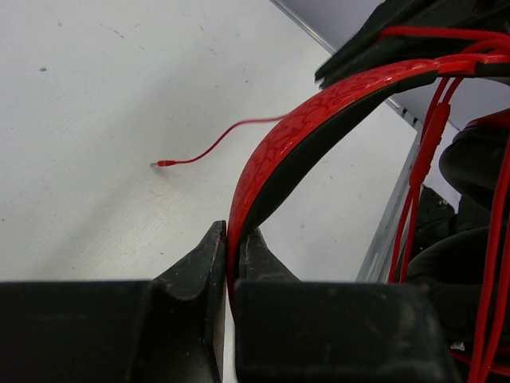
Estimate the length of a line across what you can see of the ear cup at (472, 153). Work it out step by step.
True size: about 3.3 cm
Endpoints: (462, 194), (479, 127)
Size in the image = sqrt((479 - 462)^2 + (194 - 127)^2) = 69 px
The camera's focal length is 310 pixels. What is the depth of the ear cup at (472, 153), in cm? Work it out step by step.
Distance = focal length * true size / size in the image = 310 * 3.3 / 69 = 14.8 cm
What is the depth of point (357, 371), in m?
0.03
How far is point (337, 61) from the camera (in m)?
0.17
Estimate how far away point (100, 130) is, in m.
0.37
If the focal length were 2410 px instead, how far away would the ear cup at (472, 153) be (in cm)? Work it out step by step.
Distance = focal length * true size / size in the image = 2410 * 3.3 / 69 = 115.3 cm
